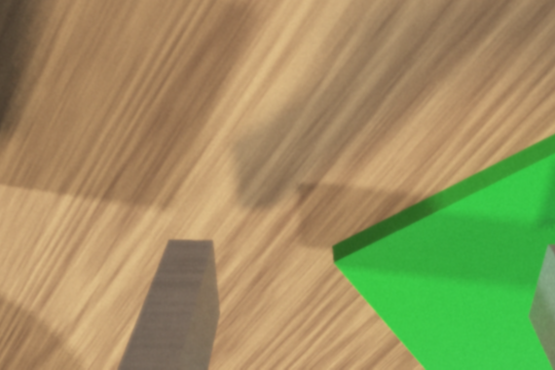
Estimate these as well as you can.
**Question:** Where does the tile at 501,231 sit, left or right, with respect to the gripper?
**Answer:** right

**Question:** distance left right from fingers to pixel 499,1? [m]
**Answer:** 0.024 m right

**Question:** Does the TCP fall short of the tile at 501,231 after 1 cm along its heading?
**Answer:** yes

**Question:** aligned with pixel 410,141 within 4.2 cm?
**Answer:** yes

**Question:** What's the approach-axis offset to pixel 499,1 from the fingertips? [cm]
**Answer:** 2.4 cm

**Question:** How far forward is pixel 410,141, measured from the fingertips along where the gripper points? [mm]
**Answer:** 25 mm

